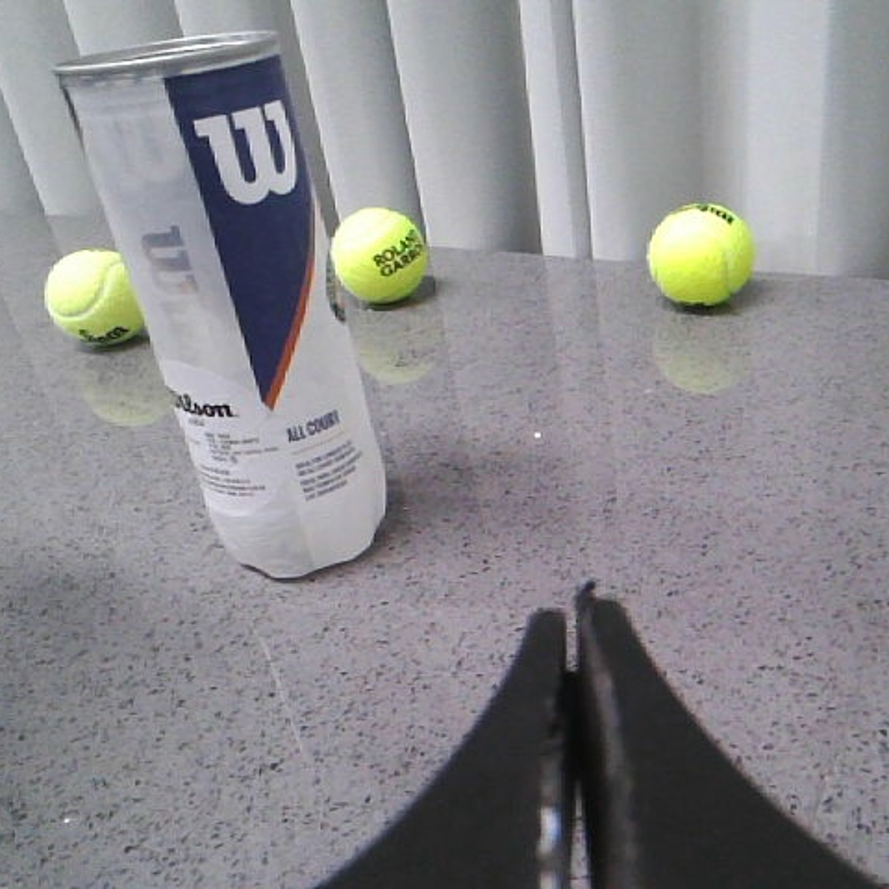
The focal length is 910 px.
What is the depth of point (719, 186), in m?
0.662
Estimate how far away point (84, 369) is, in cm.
60.2
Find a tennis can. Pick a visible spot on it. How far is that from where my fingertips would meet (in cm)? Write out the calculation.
Where the fingertips would meet: pixel (584, 673), depth ≈ 11.7 cm
Tennis can: pixel (186, 121), depth ≈ 28.1 cm
Ahead = object depth − fingertip depth = 28.1 − 11.7 = 16.4 cm
Right of the fingertips ≈ -11.7 cm
Down from the fingertips ≈ -12.4 cm
Straight-line distance = √(ahead² + right² + down²) = √(16.4² + (-11.7)² + (-12.4)²) = 23.7 cm
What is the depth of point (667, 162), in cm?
66.1
